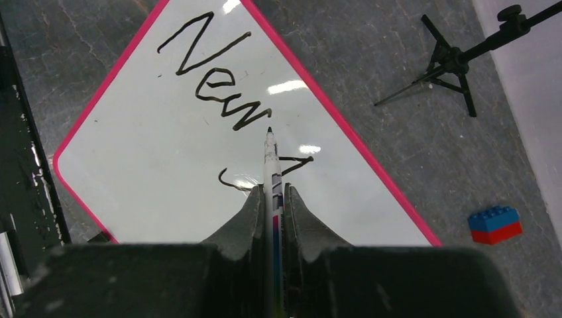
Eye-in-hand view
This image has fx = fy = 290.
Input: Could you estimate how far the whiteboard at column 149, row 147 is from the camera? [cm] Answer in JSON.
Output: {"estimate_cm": 25.7}
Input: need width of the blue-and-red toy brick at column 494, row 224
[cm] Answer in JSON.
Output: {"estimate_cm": 4.9}
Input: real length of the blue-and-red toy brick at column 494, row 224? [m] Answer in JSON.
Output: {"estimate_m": 0.073}
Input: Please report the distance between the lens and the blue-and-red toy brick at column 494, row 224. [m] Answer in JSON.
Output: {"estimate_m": 0.433}
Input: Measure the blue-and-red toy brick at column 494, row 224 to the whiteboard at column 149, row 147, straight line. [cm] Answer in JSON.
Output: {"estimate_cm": 49.1}
